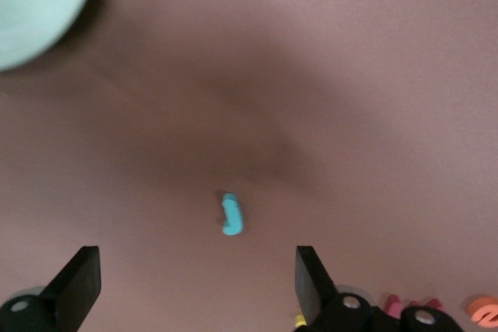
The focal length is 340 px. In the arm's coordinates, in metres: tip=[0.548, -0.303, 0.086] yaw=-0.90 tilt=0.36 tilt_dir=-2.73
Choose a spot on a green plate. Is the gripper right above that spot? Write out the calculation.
Green plate: pixel (25, 7)
Going straight down, the gripper lands at: (216, 158)
Error right in the image ≈ -0.118 m
Error up in the image ≈ 0.106 m
Image right, in the arm's axes = (cos(yaw), sin(yaw)) = (cos(-0.90), sin(-0.90)) = (0.622, -0.783)
Image up, in the arm's axes = (-sin(yaw), cos(yaw)) = (0.783, 0.622)
Move = error right · image right + error up · image up = -0.118 · (0.622, -0.783) + 0.106 · (0.783, 0.622) = (0.010, 0.158) m
New position = tip + move = (0.548, -0.303) + (0.010, 0.158) = (0.558, -0.145) m
Length of the move = √(0.010² + 0.158²) = 0.158 m
Lined up (within 0.02 m)? 0.158 ≥ 0.02, so no
